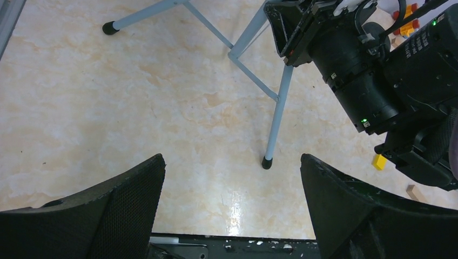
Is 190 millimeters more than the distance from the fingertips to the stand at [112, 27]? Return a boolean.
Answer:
false
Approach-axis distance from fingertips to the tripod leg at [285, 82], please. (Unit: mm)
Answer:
around 200 millimeters
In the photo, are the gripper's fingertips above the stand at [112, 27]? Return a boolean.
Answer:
false
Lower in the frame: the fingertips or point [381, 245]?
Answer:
point [381, 245]
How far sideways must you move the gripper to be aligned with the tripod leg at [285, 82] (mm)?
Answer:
right by 79 millimeters
